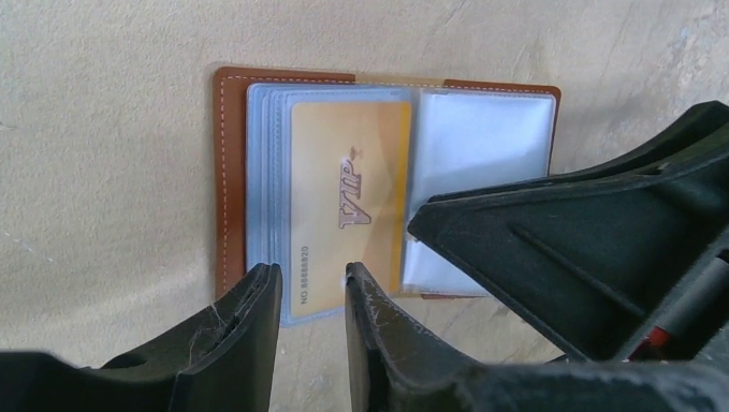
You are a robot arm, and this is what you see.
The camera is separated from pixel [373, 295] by 11.0 cm.
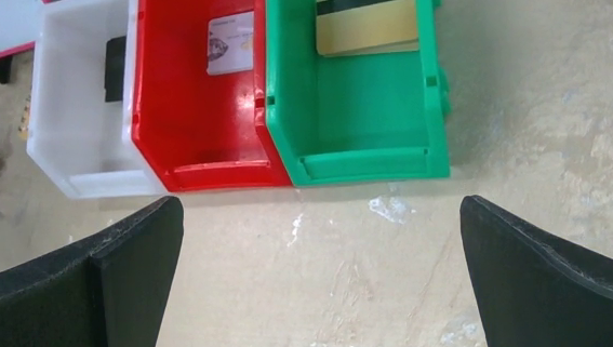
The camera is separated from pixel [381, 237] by 37.3 cm.
